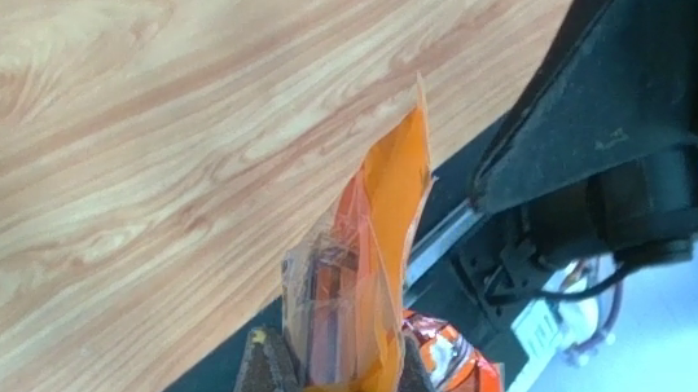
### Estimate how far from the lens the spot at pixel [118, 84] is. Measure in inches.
The spot at pixel [118, 84] sits about 16.8 in away.

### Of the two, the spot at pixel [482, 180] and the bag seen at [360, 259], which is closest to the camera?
The bag seen at [360, 259] is nearer.

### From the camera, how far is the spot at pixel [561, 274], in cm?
Estimated at 64.7 cm.

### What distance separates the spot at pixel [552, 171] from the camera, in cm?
Looks like 23.0 cm.

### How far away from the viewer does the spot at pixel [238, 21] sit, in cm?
Somewhere near 49.2 cm.

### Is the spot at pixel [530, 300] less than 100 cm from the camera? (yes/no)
yes

